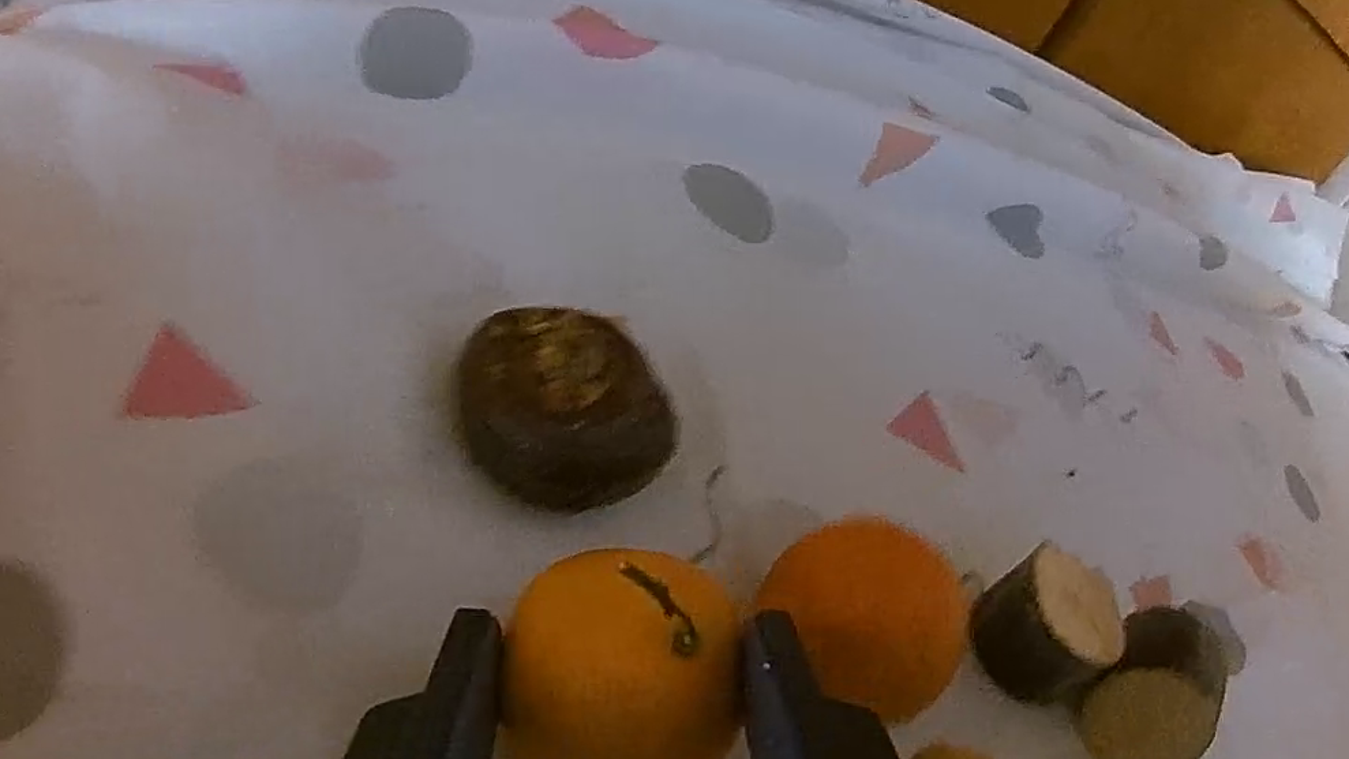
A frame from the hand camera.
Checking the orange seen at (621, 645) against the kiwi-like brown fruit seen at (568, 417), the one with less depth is the orange.
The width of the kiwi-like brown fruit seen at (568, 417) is 1.6 inches.
